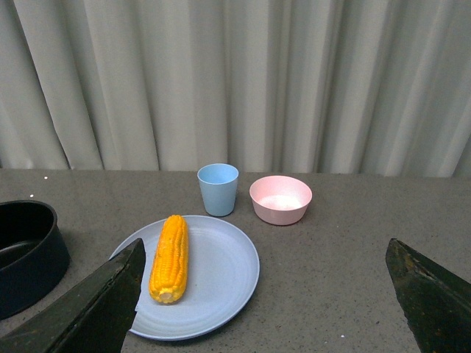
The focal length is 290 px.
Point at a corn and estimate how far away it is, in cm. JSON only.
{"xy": [170, 258], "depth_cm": 40.5}
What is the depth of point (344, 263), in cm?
46.5
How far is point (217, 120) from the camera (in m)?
0.67
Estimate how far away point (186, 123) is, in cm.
67.0
